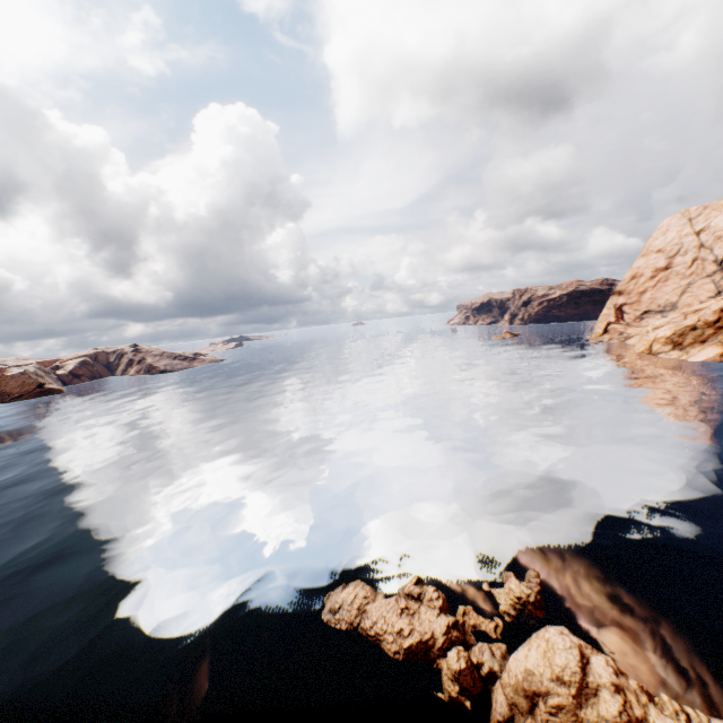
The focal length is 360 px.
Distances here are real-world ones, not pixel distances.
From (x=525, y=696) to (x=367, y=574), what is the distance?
8565mm

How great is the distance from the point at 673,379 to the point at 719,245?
162 ft

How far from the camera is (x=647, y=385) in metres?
44.2

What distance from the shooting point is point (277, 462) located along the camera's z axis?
109 feet

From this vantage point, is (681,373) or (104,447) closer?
(104,447)

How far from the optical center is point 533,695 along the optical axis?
10445 mm

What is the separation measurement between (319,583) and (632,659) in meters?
12.5

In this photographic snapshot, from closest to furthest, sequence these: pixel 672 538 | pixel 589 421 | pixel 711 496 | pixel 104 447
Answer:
pixel 672 538
pixel 711 496
pixel 589 421
pixel 104 447

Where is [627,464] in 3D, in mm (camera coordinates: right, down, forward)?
(18927, 7354, 25719)

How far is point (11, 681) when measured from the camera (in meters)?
14.3

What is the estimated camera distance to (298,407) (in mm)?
53375

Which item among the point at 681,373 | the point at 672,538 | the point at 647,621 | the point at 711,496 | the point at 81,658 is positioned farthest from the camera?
the point at 681,373

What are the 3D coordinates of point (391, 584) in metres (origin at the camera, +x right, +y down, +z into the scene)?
(1.41, 10.50, 17.02)

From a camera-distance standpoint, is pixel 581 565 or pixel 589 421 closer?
pixel 581 565

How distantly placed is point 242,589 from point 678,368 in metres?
60.9

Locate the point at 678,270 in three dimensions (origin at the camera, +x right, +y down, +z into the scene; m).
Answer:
(69.41, -19.92, 79.19)

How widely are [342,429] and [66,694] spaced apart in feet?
94.9

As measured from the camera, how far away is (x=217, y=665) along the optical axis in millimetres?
13930

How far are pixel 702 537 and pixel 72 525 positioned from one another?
38527mm

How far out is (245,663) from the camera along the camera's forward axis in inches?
547

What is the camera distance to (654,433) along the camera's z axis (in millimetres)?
30500

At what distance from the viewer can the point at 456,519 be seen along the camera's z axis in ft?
70.7
